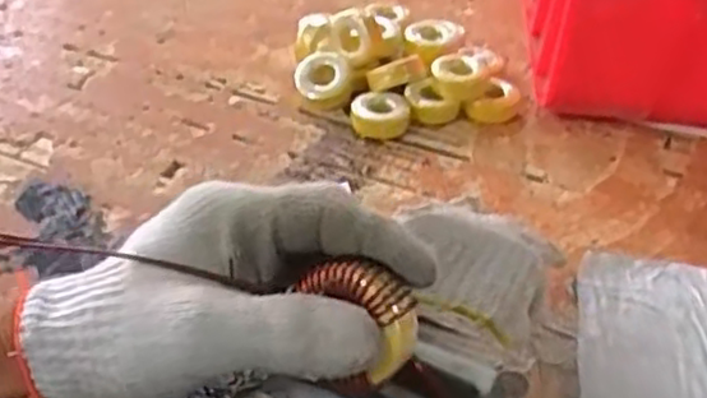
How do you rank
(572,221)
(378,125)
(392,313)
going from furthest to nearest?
1. (378,125)
2. (572,221)
3. (392,313)

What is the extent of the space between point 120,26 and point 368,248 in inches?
23.83

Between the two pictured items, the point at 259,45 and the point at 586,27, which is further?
the point at 259,45

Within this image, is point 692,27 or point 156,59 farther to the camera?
point 156,59

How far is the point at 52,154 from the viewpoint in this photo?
0.67 m

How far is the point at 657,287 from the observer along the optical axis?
1.878ft

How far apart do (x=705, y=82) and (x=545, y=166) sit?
14.9cm

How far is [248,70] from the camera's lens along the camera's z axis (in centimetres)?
78.2

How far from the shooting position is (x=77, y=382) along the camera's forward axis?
31.1cm

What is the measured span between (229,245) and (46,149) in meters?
0.40

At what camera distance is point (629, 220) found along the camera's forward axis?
2.075ft

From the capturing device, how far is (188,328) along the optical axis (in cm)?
29.7

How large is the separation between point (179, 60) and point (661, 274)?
1.546 feet

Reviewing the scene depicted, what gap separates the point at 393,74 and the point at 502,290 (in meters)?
0.35

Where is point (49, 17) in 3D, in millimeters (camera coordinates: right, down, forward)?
(-317, -189, 856)

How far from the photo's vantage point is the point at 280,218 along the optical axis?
32.6 cm

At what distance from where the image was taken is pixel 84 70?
2.524ft

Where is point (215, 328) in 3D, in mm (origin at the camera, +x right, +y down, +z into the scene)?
(-50, 47, 296)

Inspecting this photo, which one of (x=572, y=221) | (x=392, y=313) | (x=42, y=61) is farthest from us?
(x=42, y=61)

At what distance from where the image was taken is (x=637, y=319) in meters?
0.55

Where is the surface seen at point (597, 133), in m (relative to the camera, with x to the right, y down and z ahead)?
(0.207, -0.055, 0.721)

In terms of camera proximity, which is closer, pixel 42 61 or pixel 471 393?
pixel 471 393

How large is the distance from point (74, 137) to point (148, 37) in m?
0.18
